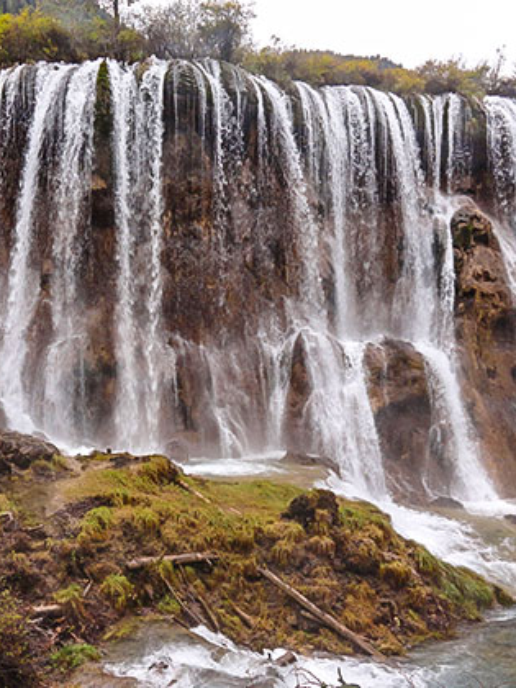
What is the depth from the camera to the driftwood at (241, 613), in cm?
591.4
